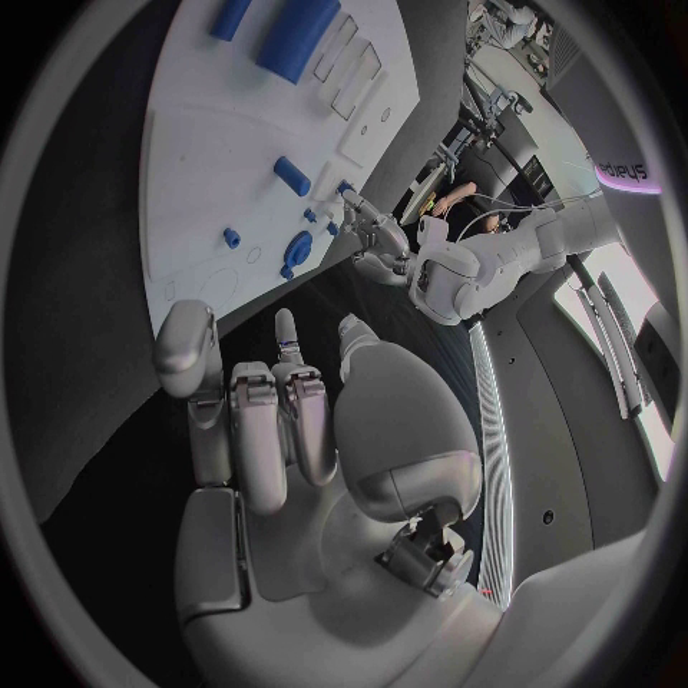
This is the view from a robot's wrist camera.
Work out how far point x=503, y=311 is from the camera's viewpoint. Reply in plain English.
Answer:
The depth of point x=503, y=311 is 223.2 centimeters.
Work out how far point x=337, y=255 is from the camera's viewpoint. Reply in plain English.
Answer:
The depth of point x=337, y=255 is 56.5 centimeters.
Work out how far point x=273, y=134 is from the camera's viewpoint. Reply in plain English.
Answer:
The depth of point x=273, y=134 is 12.0 centimeters.
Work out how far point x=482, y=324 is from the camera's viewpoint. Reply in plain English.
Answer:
The depth of point x=482, y=324 is 252.3 centimeters.
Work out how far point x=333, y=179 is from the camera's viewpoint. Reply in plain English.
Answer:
The depth of point x=333, y=179 is 25.2 centimeters.
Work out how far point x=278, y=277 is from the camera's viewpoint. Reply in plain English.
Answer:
The depth of point x=278, y=277 is 34.2 centimeters.
